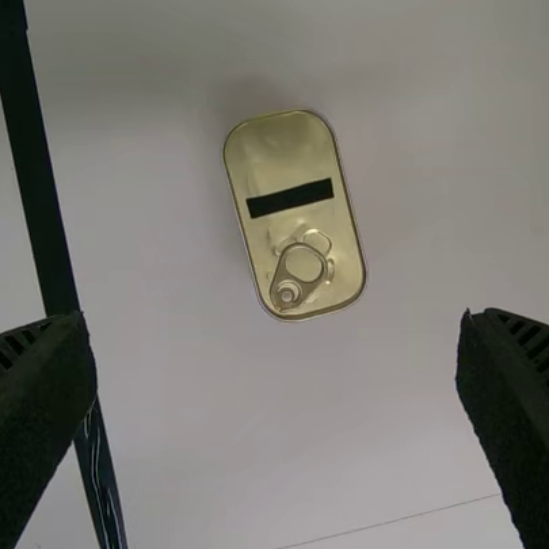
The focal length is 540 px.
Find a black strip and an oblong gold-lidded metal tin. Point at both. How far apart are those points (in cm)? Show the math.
Black strip: pixel (315, 191), depth ~ 26.2 cm
Oblong gold-lidded metal tin: pixel (281, 157), depth ~ 25.8 cm
Offset across the image ~ 2.3 cm
Depth offset = 26.2 - 25.8 = 0.4 cm
Straight-line distance = sqrt(offset across the image**2 + depth offset**2) = sqrt(2.3**2 + 0.4**2) = 2.3 cm
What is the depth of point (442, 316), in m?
0.326
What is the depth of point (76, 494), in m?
0.299
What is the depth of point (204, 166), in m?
0.297
